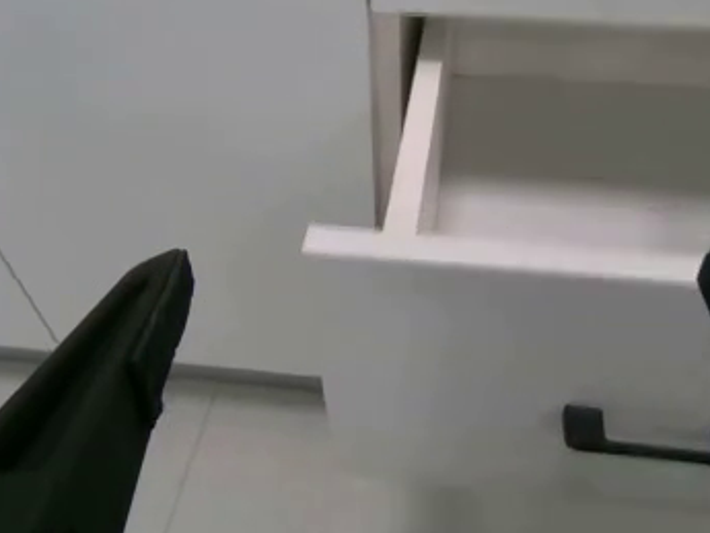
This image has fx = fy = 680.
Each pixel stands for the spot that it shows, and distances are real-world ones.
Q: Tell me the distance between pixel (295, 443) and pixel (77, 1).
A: 52.2 centimeters
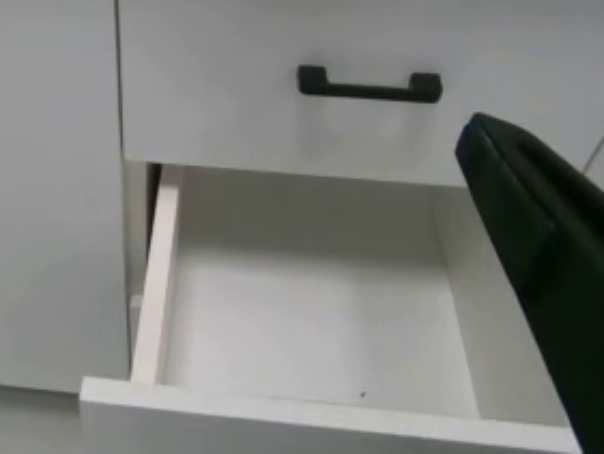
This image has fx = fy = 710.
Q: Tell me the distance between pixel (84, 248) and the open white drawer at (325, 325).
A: 25.1 centimeters
